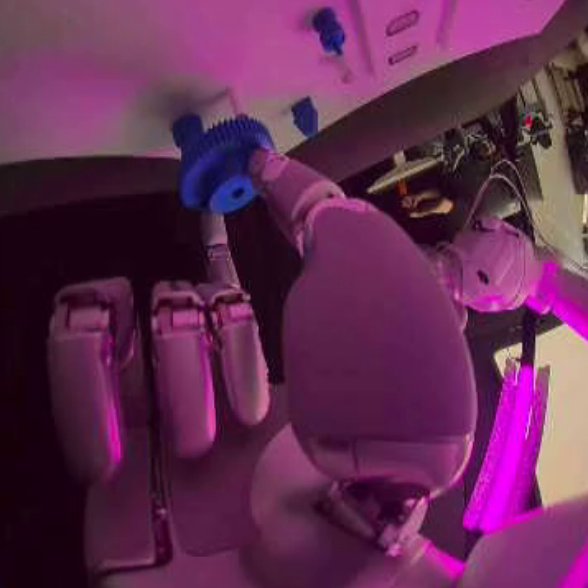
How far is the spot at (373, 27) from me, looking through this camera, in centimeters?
Roughly 8.7 cm.

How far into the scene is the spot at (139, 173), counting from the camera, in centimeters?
Around 14.8 cm.

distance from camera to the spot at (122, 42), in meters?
Estimated at 0.048 m.

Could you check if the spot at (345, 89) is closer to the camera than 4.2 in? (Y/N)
N.

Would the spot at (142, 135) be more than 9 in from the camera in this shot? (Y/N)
N.

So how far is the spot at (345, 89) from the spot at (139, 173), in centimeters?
Estimated: 19.3 cm.

